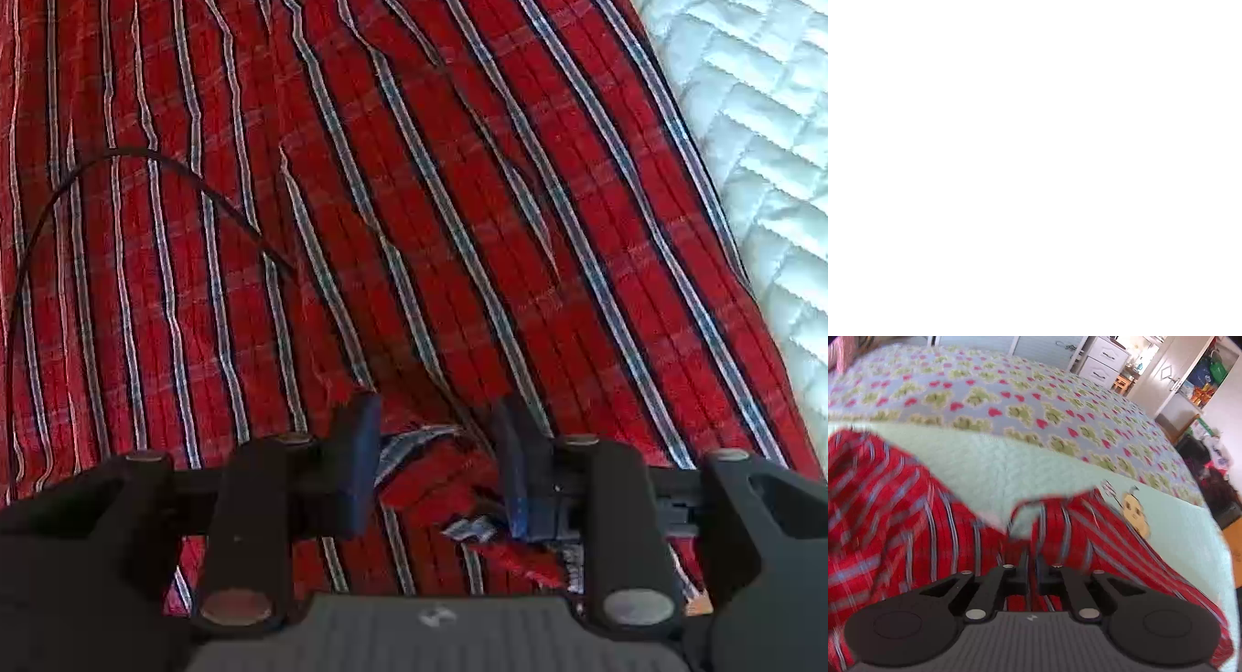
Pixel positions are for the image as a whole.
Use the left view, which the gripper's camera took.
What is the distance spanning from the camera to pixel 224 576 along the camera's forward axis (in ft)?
0.207

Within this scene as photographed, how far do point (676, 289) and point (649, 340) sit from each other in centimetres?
1.9

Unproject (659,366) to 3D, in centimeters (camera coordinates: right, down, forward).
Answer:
(8.0, 1.1, 21.6)

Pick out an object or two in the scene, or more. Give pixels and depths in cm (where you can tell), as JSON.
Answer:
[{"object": "garment", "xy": [257, 105], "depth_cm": 27.5}, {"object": "thin black cable", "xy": [124, 153]}]

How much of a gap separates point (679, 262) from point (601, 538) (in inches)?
6.50

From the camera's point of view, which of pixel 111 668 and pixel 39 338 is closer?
pixel 111 668

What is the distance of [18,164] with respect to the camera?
318 millimetres

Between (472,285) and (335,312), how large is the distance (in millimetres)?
50

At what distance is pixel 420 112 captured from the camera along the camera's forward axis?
24.3cm

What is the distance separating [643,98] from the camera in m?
0.223

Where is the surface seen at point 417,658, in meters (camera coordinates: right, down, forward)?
(0.000, 0.027, 0.054)

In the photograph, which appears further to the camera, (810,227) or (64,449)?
(64,449)

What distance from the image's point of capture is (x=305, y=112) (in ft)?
0.834

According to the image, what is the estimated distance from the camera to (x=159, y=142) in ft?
0.972

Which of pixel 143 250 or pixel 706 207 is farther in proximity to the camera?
pixel 143 250

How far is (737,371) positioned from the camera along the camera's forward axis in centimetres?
20.4

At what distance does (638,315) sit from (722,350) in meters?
0.031

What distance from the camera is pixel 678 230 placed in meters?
0.214
